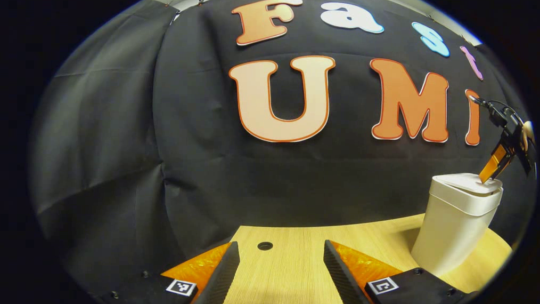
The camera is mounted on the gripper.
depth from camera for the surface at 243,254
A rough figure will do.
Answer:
50 cm
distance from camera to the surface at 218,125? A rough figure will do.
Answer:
54 cm
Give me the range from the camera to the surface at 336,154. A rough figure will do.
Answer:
50 cm
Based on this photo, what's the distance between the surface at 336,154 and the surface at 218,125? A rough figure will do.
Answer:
39 cm
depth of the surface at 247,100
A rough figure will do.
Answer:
50 cm
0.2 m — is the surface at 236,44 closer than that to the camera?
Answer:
no
